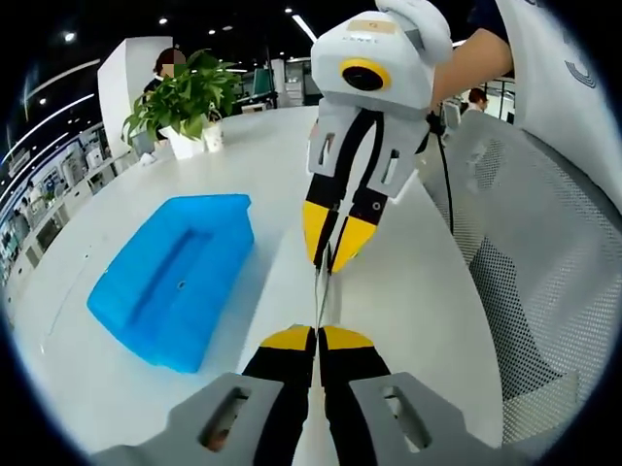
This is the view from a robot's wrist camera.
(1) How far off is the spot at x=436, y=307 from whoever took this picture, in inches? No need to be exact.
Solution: I'd say 6 in.
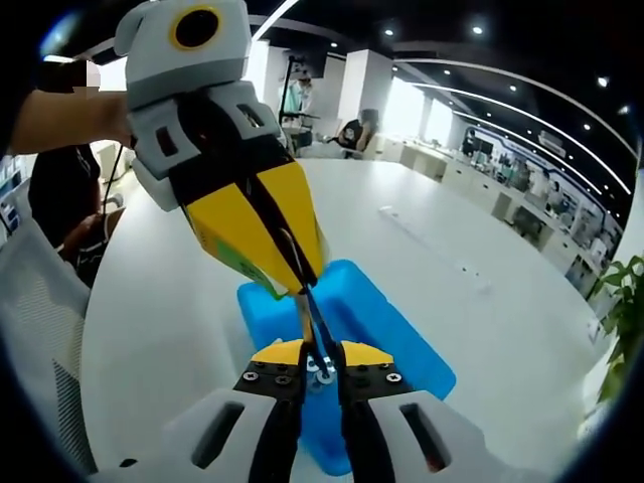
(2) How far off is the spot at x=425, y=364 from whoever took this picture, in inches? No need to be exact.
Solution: I'd say 6 in.
